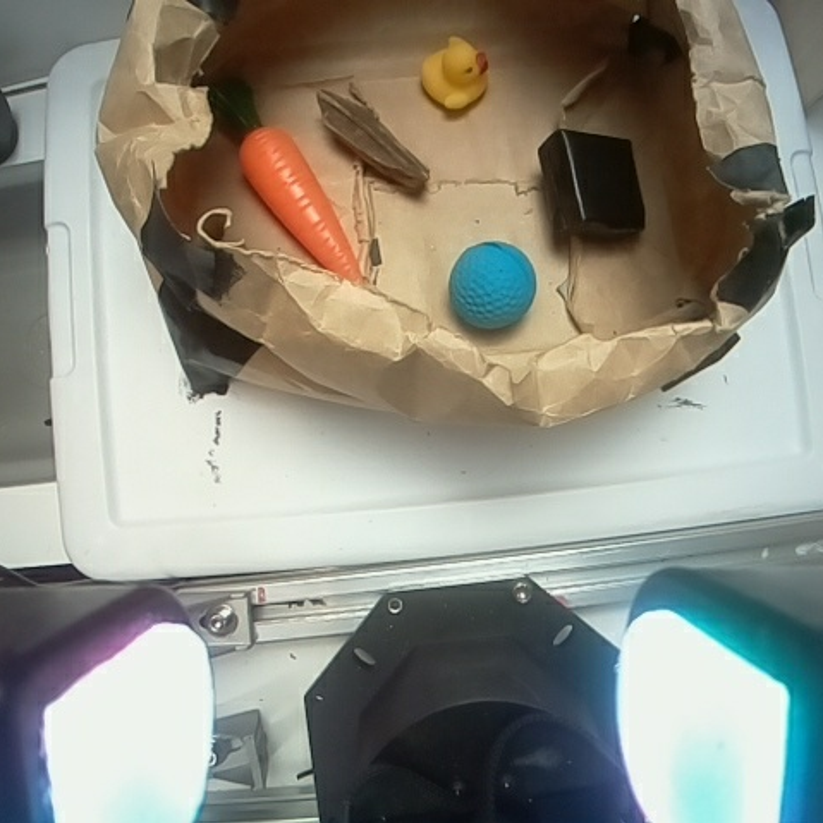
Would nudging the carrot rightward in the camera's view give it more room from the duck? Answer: No
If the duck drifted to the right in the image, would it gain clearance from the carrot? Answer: Yes
